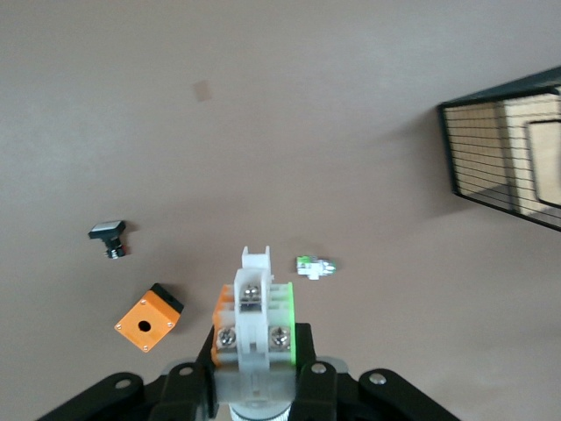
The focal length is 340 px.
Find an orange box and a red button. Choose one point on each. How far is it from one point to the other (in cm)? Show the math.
Orange box: pixel (148, 318), depth: about 56.4 cm
Red button: pixel (109, 234), depth: about 56.0 cm
Difference in the image plane: about 15.4 cm
Depth difference = 56.4 - 56.0 = 0.4 cm
Straight-line distance = sqrt(difference in the image plane^2 + depth difference^2) = sqrt(15.4^2 + 0.4^2) = 15.4 cm
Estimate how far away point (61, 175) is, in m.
0.566
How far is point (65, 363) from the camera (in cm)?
65.6
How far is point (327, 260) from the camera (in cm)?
61.5
